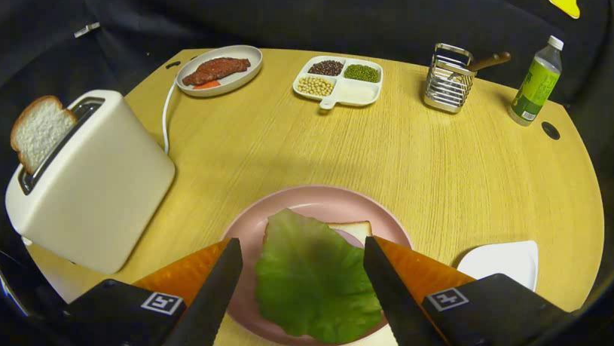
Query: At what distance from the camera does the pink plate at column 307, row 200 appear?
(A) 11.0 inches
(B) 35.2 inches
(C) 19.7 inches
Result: (A)
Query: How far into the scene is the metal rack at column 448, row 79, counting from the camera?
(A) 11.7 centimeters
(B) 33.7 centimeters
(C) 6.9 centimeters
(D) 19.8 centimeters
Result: (B)
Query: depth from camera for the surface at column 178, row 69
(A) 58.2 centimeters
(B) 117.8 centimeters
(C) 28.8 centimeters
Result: (A)
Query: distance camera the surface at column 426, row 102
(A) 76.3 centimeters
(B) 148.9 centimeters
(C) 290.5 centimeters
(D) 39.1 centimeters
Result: (D)
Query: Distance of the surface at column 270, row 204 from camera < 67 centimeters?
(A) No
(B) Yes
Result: (B)
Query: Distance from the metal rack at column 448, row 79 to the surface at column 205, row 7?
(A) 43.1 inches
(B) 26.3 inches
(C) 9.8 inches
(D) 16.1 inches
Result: (B)
